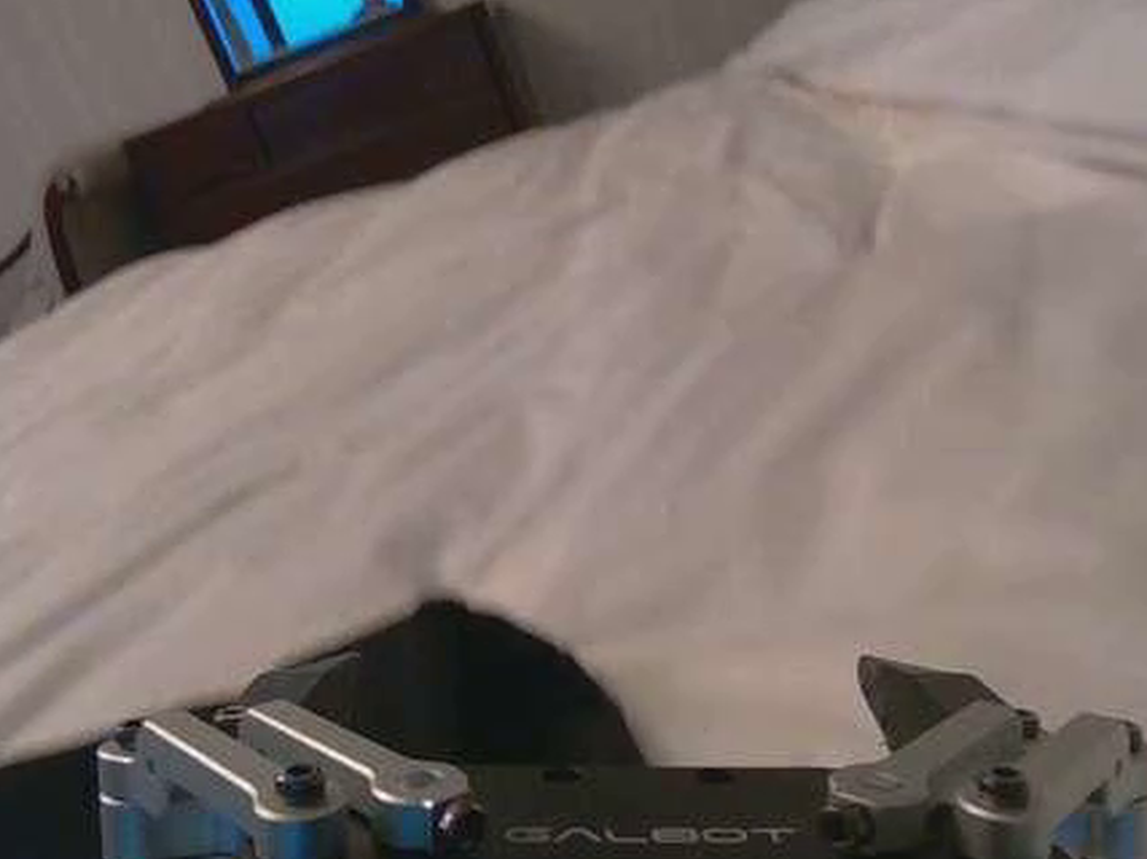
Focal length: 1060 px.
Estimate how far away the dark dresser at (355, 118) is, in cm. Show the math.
True size ≈ 116.9 cm
Edges: (140, 204), (502, 60)
Apparent size = sqrt((502 - 140)^2 + (204 - 60)^2) = 390 px
Depth = focal length * true size / apparent size = 1060 * 116.9 / 390 = 317.7 cm
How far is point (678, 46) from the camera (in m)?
3.411
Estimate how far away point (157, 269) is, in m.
1.609
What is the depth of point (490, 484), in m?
0.445
